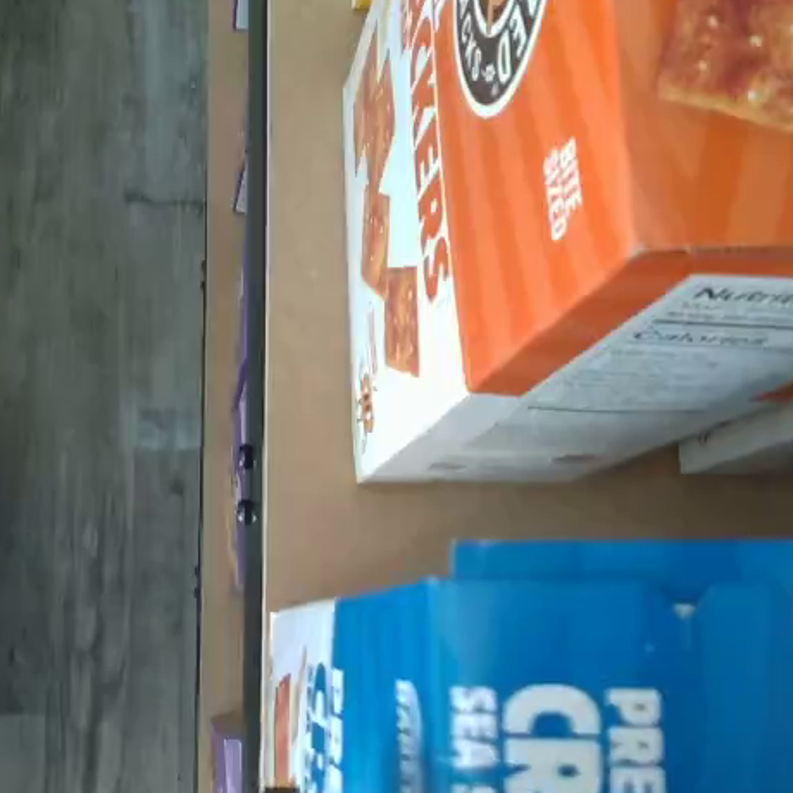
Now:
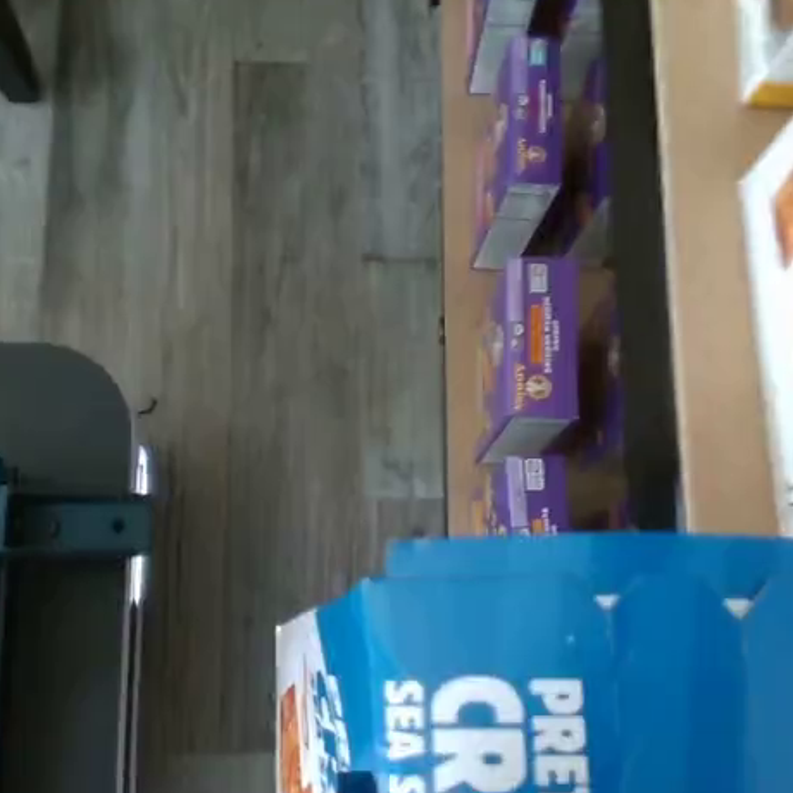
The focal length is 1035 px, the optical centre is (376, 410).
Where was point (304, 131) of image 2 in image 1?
[63, 60]
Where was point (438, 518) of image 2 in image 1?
[195, 468]
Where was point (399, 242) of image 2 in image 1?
[163, 179]
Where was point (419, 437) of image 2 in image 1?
[181, 385]
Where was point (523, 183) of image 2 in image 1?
hidden
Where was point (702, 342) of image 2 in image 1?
[290, 254]
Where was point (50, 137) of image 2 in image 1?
out of view
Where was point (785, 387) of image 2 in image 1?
[355, 299]
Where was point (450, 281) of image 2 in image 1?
[213, 224]
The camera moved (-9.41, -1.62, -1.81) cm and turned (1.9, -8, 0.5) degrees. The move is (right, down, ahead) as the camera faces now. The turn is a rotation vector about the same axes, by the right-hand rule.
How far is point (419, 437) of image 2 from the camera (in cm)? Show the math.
In image 1: (181, 385)
Lens distortion: small
With the camera's turn undone = (181, 385) rotated by (-1.9, 8, -0.5) degrees = (328, 421)
Shift in x = 328 - 419 = -91 px
Pixels from centre = 328 - 376 = -48 px
Depth = (focal length * move right - pixels from centre * move ahead) / shift = (1035 * (-9.41) - (-48) * (-1.81)) / (-91) = (-9739.35 - 86.88) / (-91) = -9826.23 / (-91) = 108.0 cm
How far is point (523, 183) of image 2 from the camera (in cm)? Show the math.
In image 1: hidden, so can't triangulate
Depth ≈ 87.6 cm
